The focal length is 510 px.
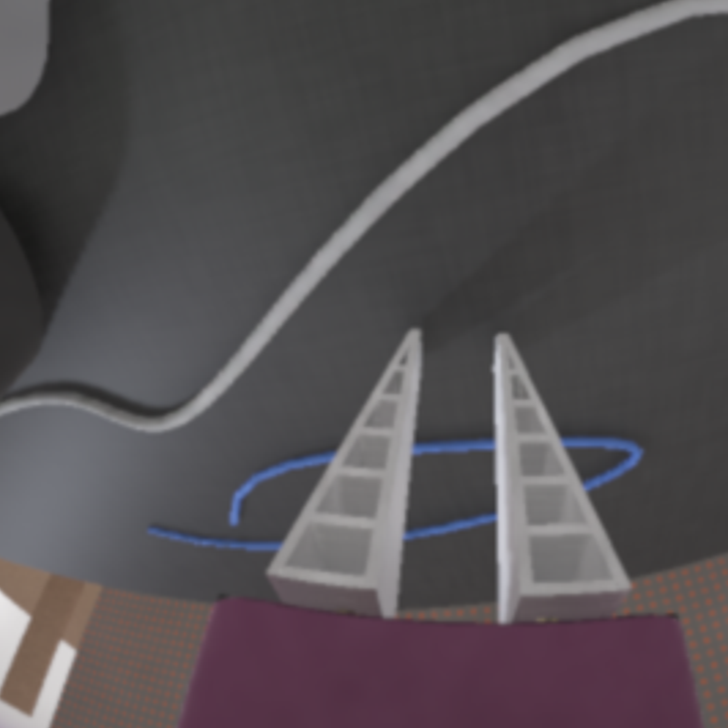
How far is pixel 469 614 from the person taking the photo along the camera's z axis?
518mm

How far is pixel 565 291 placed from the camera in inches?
5.91

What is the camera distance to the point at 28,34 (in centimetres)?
11.3

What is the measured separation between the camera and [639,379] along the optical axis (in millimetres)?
168

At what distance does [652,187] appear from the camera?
12.4 centimetres

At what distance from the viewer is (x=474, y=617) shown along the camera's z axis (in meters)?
0.514

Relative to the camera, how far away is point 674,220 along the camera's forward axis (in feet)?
0.423
